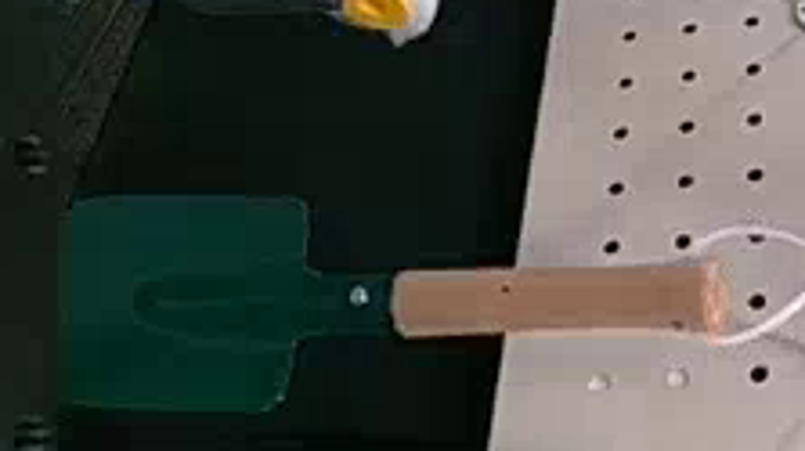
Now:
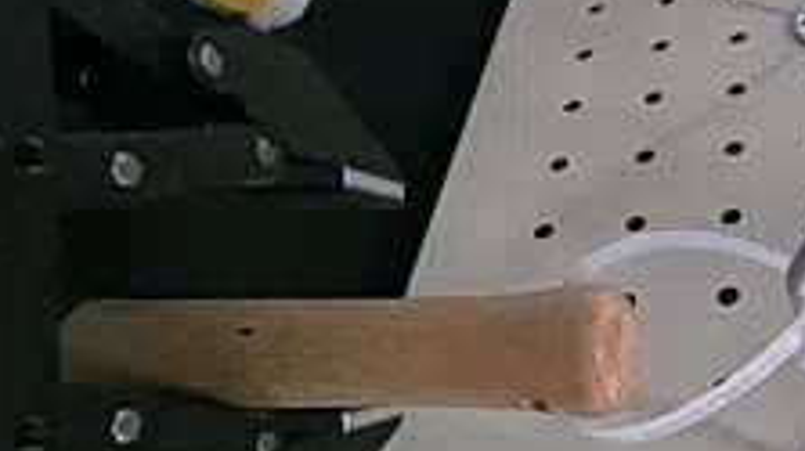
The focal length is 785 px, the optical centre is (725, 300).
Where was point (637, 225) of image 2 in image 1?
[686, 182]
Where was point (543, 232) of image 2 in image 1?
[615, 189]
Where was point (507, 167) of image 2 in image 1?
[581, 135]
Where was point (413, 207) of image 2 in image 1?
[503, 164]
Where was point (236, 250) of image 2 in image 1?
[368, 203]
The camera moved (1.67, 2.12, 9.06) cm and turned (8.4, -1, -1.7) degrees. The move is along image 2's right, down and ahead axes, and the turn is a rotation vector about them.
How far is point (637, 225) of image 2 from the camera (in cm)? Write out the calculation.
In image 1: (686, 182)
Lens distortion: small
With the camera's turn undone = (686, 182) rotated by (-8.4, 1, 1.7) degrees = (702, 297)
Parallax in y = 297 − 225 = 72 px
Pixels from centre = 297 − 300 = -3 px
Depth = (focal length × move down − pixels from centre × move ahead) / parallax = (785 × 2.12 − (-3) × 9.06) / 72 = (1664.2 − (-27.18)) / 72 = 1691.38 / 72 = 23.5 cm
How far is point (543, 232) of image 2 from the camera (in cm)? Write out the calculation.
In image 1: (615, 189)
Lens distortion: small
With the camera's turn undone = (615, 189) rotated by (-8.4, 1, 1.7) degrees = (632, 302)
Parallax in x = 632 − 543 = 89 px
Pixels from centre = 632 − 725 = -93 px
Depth = (focal length × move right − pixels from centre × move ahead) / parallax = (785 × 1.67 − (-93) × 9.06) / 89 = (1310.95 − (-842.58)) / 89 = 2153.53 / 89 = 24.2 cm
